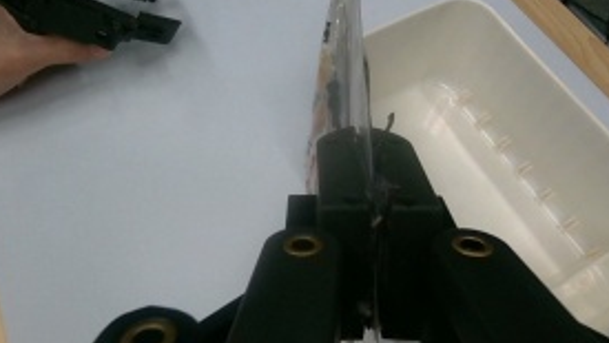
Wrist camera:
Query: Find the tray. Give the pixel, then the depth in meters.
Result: [532, 182], 0.363 m
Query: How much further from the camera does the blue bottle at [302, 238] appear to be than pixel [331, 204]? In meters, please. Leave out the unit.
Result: Not in this picture
